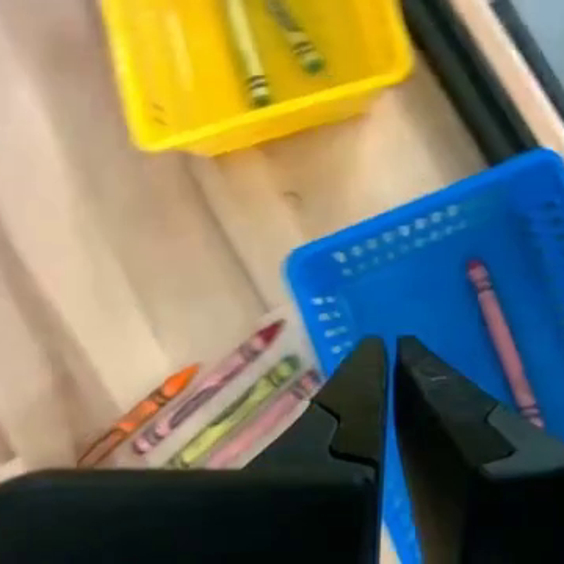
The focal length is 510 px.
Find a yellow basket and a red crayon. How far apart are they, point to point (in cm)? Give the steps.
Yellow basket: pixel (187, 107), depth ≈ 25.0 cm
Red crayon: pixel (253, 347), depth ≈ 24.2 cm
Gap across the image ≈ 12.2 cm
Depth gap = 25.0 - 24.2 = 0.8 cm
Distance = √(gap across the image² + depth gap²) = √(12.2² + 0.8²) = 12.2 cm
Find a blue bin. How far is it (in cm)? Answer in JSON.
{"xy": [378, 276], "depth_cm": 24.3}
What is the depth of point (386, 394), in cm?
8.0
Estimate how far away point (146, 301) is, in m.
0.252
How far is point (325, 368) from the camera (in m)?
0.190
